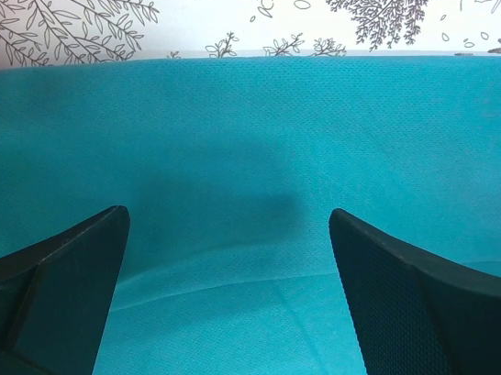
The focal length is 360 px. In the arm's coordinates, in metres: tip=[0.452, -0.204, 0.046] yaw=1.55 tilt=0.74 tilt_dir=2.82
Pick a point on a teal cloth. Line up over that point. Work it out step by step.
Teal cloth: at (231, 158)
Spot straight below the gripper: (217, 206)
Offset right in the image ≈ 0.006 m
Offset up in the image ≈ 0.022 m
Image right, in the arm's axes = (cos(yaw), sin(yaw)) = (cos(1.55), sin(1.55)) = (0.021, 1.000)
Image up, in the arm's axes = (-sin(yaw), cos(yaw)) = (-1.000, 0.021)
Move = offset right × image right + offset up × image up = 0.006 × (0.021, 1.000) + 0.022 × (-1.000, 0.021) = (-0.022, 0.006) m
New position = tip + move = (0.452, -0.204) + (-0.022, 0.006) = (0.430, -0.198) m
Distance to move = √((-0.022)² + 0.006²) = 0.023 m
Lined up to begin with (within 0.02 m)? 0.023 ≥ 0.02, so no
